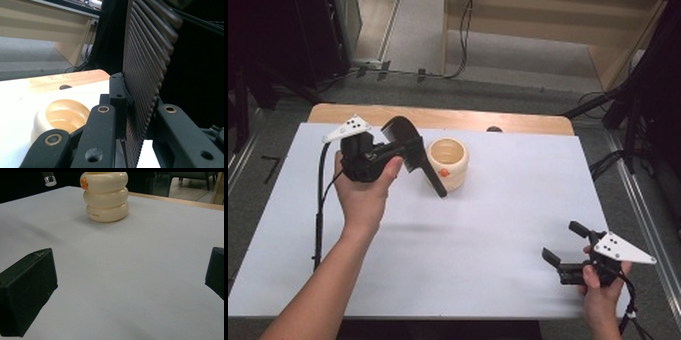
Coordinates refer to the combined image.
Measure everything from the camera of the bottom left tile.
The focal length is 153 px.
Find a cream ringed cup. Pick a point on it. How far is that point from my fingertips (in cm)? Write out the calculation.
Where the fingertips would meet: at (132, 264), depth: about 11.2 cm
Cream ringed cup: at (106, 196), depth: about 31.0 cm
Ahead = object depth - fingertip depth = 31.0 - 11.2 = 19.8 cm
Right of the fingertips: about -3.6 cm
Down from the fingertips: about -12.7 cm
Total distance = sqrt(ahead^2 + right^2 + down^2) = sqrt(19.8^2 + (-3.6)^2 + (-12.7)^2) = 23.8 cm
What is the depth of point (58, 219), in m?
0.383
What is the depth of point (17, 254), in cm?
26.6
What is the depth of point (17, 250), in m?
0.276
